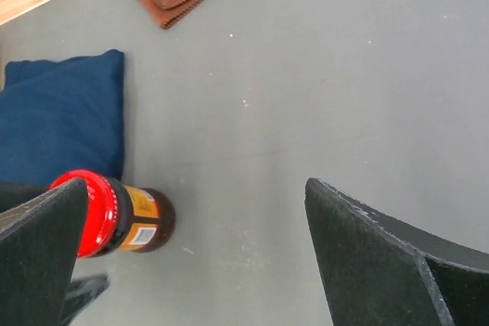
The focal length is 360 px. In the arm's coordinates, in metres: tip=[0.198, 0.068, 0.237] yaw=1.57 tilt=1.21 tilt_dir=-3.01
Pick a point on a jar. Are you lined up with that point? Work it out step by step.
Jar: at (107, 213)
Spot straight below the gripper: (271, 226)
Offset right in the image ≈ -0.101 m
Offset up in the image ≈ 0.002 m
Image right, in the arm's axes = (cos(yaw), sin(yaw)) = (cos(1.57), sin(1.57)) = (0.001, 1.000)
Image up, in the arm's axes = (-sin(yaw), cos(yaw)) = (-1.000, 0.001)
Move = offset right × image right + offset up × image up = -0.101 × (0.001, 1.000) + 0.002 × (-1.000, 0.001) = (-0.002, -0.101) m
Target = tip + move = (0.198, 0.068) + (-0.002, -0.101) = (0.196, -0.033) m
Length of the move = √((-0.002)² + (-0.101)²) = 0.101 m
Lined up (within 0.02 m)? 0.101 ≥ 0.02, so no
